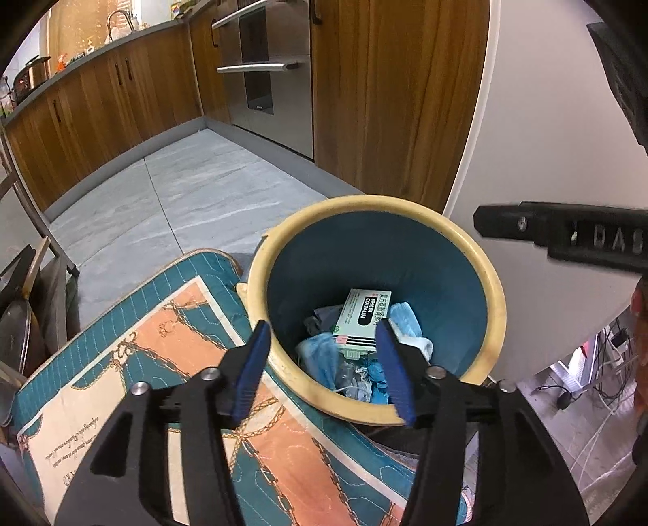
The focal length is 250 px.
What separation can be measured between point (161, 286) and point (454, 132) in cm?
48.2

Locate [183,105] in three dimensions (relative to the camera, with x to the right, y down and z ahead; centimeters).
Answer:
(-80.9, -94.5, 107.8)

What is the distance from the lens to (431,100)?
12.65 inches

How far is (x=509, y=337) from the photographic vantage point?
314 millimetres

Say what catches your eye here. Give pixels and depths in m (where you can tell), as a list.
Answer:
- pale green medicine box [362, 313]: 0.363 m
- round trash bin [496, 291]: 0.211 m
- steel oven [267, 73]

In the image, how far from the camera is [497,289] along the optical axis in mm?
212

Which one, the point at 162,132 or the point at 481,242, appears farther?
the point at 162,132

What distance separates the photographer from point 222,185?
81.3cm

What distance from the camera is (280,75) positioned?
0.552 m

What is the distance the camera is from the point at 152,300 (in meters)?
0.240

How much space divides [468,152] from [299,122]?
519mm

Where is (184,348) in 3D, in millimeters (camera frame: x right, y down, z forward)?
(-133, 81, 209)

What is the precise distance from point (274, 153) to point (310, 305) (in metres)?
0.666

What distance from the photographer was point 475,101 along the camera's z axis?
0.861 ft

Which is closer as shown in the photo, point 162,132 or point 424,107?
point 424,107

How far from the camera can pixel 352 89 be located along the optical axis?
426 millimetres

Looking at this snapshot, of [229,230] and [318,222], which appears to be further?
[229,230]

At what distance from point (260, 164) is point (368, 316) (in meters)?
0.787
